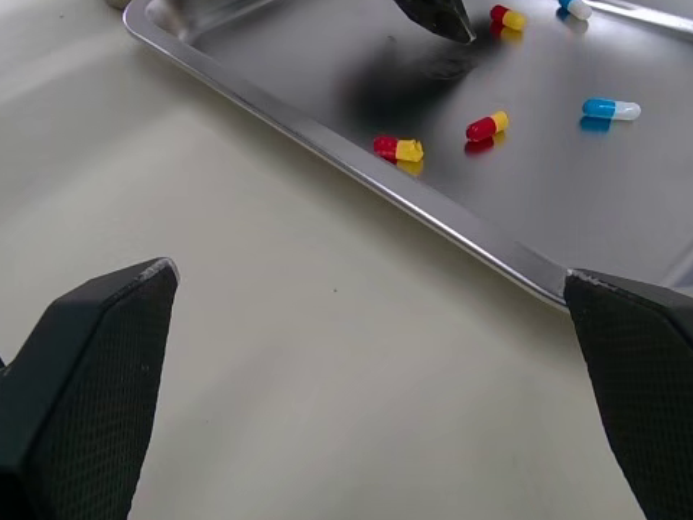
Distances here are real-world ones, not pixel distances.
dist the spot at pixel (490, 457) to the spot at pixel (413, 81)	6.8 inches
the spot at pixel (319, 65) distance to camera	10.6 inches
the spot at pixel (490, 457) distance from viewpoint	5.6 inches
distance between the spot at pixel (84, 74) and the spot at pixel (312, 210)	7.0 inches
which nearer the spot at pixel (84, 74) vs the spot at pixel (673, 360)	the spot at pixel (673, 360)
